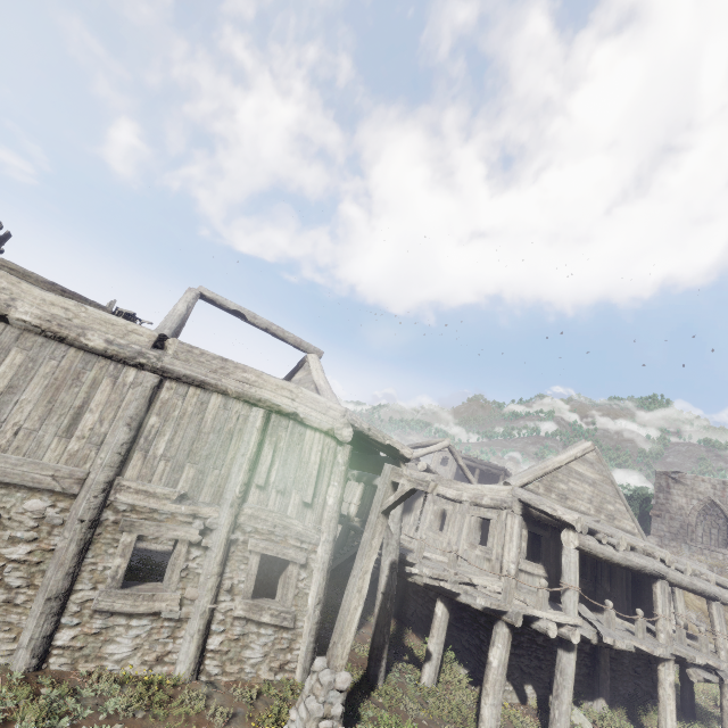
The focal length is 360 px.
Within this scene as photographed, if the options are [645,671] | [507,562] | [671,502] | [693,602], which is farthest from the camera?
[671,502]

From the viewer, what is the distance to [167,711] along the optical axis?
5793 millimetres

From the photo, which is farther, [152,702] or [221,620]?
[221,620]

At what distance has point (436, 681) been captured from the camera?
970 cm

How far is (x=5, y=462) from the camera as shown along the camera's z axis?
19.7 ft

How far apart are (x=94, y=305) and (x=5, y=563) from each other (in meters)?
4.71

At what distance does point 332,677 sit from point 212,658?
2586 mm

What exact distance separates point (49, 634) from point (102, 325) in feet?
17.3

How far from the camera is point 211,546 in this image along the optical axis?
736cm

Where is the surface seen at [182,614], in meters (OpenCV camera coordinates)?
(-3.42, 4.73, 6.87)

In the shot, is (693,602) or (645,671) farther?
(693,602)

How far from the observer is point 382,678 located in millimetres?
8766

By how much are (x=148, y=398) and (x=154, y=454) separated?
1106mm

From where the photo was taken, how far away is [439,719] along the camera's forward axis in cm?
834

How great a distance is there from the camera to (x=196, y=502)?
24.5ft

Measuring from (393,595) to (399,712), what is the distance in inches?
86.1

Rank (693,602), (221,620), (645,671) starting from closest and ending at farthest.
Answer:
(221,620) < (645,671) < (693,602)

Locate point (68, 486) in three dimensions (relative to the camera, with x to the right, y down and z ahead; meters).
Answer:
(-5.16, 2.14, 6.36)

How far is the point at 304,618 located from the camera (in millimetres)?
8109

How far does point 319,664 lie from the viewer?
20.9 feet

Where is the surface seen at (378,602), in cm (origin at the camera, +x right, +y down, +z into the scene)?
(36, 602, 920)

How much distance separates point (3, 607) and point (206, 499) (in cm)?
318

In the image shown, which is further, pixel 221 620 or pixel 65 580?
pixel 221 620
